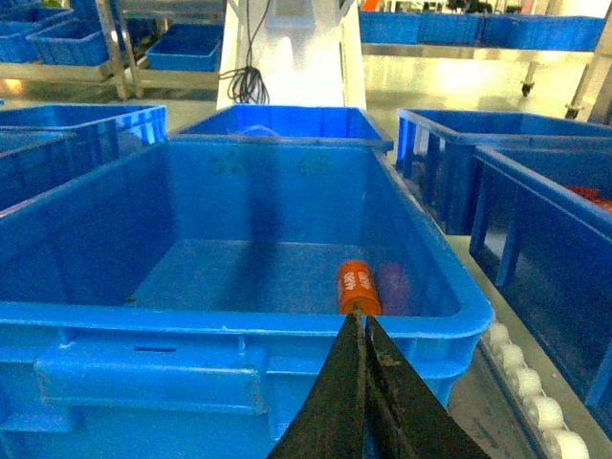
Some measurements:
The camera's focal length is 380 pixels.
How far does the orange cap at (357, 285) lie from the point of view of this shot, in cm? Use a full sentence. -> From the viewpoint of this photo, the orange cap at (357, 285) is 43.8 cm away.
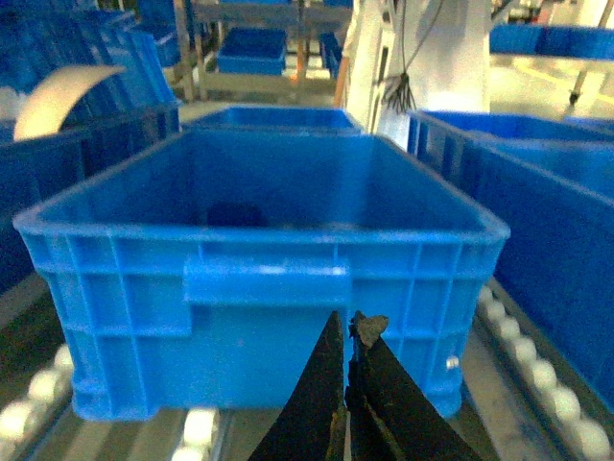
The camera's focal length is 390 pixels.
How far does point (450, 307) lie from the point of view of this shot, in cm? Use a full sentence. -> From the viewpoint of this photo, point (450, 307) is 27.2 cm away.
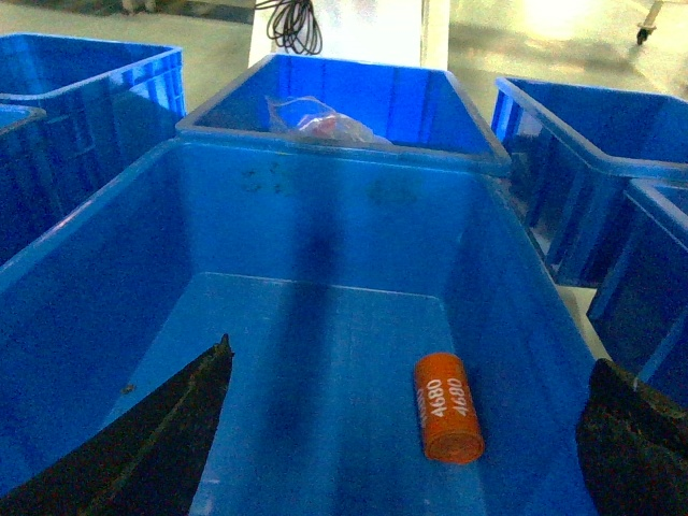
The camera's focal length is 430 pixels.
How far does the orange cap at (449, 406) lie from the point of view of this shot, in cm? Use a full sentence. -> From the viewpoint of this photo, the orange cap at (449, 406) is 33.1 cm away.
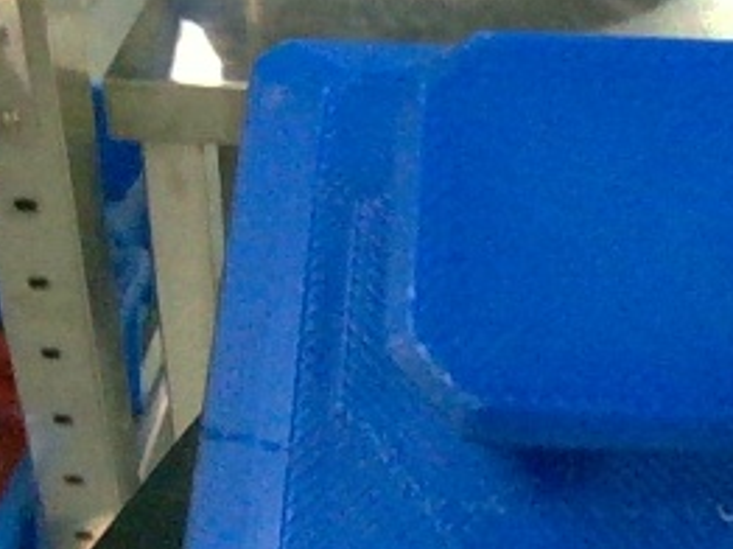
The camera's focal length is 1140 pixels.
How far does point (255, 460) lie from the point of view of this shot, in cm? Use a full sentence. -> From the viewpoint of this photo, point (255, 460) is 6.5 cm away.
